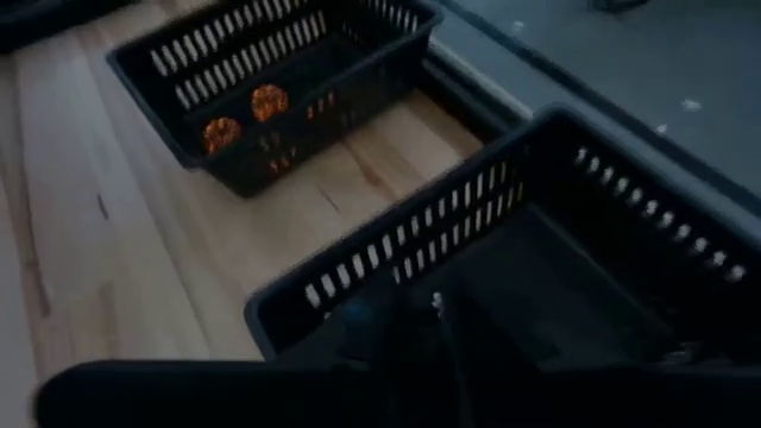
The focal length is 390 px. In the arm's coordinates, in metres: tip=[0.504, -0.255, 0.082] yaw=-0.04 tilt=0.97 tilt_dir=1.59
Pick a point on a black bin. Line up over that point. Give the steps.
Black bin: at (337, 49)
Where the gripper would land: (420, 355)
Gap right in the picture ≈ -0.051 m
Gap up in the picture ≈ 0.214 m
Picture right, in the arm's axes = (cos(yaw), sin(yaw)) = (cos(-0.04), sin(-0.04)) = (0.999, -0.040)
Picture up, in the arm's axes = (-sin(yaw), cos(yaw)) = (0.040, 0.999)
Move = gap right × picture right + gap up × picture up = -0.051 × (0.999, -0.040) + 0.214 × (0.040, 0.999) = (-0.042, 0.216) m
New position = tip + move = (0.504, -0.255) + (-0.042, 0.216) = (0.462, -0.039) m
Distance to move = √((-0.042)² + 0.216²) = 0.220 m
Already lined up (within 0.02 m)? 0.220 ≥ 0.02, so no
